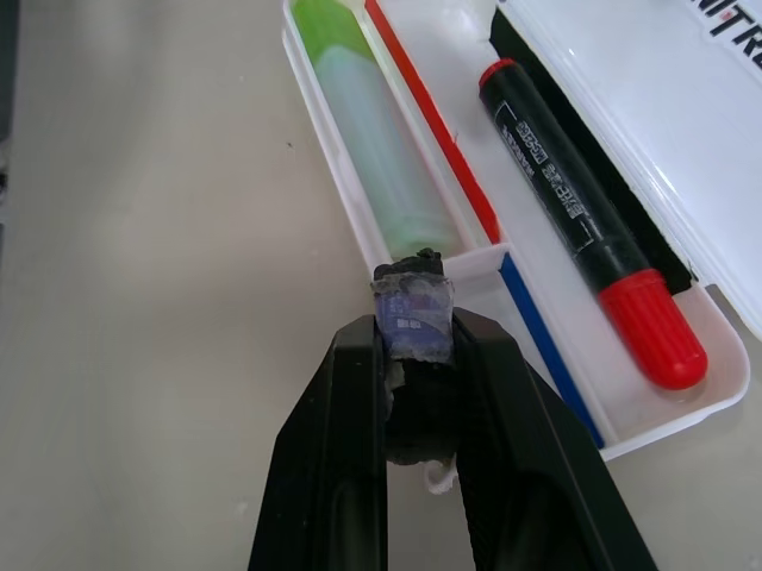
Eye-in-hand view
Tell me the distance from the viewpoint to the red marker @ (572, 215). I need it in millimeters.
143 mm
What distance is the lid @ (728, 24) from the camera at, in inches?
5.2 in
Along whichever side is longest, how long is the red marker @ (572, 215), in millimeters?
119 mm
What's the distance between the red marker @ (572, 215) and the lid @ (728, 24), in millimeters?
68 mm
